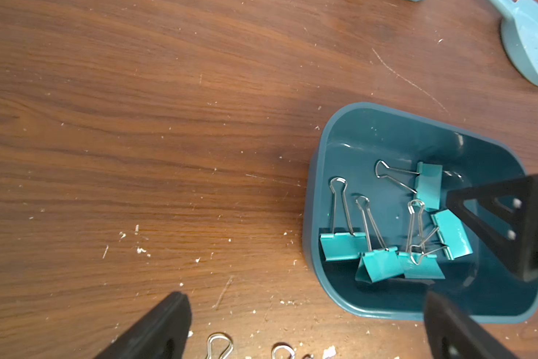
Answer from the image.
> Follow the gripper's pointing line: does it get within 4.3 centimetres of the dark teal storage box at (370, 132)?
Nope.
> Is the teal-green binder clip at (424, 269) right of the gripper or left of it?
Right.
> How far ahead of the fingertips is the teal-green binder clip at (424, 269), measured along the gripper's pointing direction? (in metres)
0.119 metres.
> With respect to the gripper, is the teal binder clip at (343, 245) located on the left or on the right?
Right.
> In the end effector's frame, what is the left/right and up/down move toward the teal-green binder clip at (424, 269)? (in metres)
0.128 metres right / 0.132 metres down.
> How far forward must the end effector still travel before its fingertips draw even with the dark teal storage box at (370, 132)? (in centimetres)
18.5 centimetres.
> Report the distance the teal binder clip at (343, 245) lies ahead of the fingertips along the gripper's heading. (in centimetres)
11.8 centimetres.
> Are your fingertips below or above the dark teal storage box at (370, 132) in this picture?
Below.
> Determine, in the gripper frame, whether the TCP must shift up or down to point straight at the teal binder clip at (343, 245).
Down.
